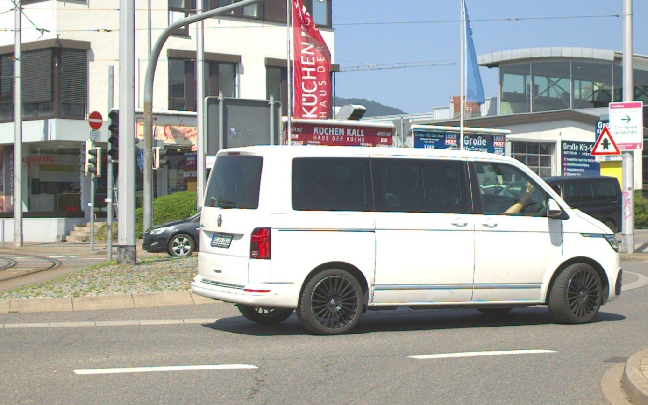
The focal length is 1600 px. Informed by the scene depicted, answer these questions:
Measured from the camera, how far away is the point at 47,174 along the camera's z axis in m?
61.3

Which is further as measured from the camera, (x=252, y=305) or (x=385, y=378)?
(x=252, y=305)

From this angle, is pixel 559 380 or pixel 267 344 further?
pixel 267 344

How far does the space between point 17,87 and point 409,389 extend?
54.5m

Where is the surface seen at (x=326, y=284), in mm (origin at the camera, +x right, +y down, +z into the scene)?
(23, 826, 16305)

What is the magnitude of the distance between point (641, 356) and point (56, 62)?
4520 centimetres

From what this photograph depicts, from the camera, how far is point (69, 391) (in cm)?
1213

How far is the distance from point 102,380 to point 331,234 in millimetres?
4052

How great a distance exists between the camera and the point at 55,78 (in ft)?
191

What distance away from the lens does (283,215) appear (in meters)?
16.2

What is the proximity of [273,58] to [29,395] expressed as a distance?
5265cm

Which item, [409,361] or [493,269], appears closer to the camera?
[409,361]

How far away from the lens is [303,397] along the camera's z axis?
11.9 meters

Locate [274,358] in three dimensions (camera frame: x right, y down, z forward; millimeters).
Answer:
(-450, 1409, 14607)

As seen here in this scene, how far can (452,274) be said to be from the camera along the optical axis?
16.9 m

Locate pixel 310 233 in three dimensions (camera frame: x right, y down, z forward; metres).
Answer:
(-0.14, 0.32, 16.25)

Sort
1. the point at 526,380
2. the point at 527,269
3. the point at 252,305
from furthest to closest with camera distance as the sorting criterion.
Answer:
the point at 527,269, the point at 252,305, the point at 526,380

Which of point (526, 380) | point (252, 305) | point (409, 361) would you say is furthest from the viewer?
point (252, 305)

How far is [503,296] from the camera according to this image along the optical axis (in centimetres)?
1715

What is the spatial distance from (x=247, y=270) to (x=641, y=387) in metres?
5.59

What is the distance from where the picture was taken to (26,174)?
196 ft

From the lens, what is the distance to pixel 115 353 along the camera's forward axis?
1509 cm

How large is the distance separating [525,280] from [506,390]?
5.07 metres
